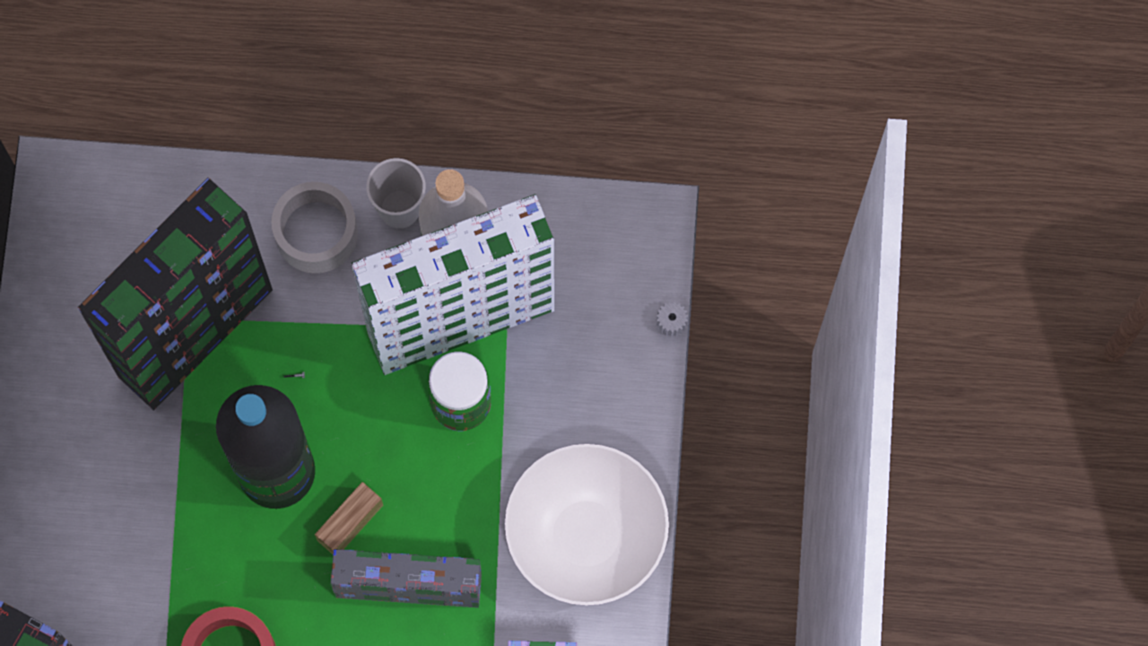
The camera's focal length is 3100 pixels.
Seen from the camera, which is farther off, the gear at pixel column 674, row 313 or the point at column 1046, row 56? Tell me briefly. The point at column 1046, row 56 lies farther out.
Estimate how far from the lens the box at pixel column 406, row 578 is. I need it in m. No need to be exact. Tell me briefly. 3.4m or so.
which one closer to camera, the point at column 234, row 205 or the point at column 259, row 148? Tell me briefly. The point at column 234, row 205, I think.
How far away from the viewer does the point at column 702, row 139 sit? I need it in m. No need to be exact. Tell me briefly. The depth is 4.4m.
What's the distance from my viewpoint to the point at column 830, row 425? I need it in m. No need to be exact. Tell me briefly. 3.9m from the camera.
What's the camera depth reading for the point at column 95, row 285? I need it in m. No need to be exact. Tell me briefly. The depth is 3.6m.
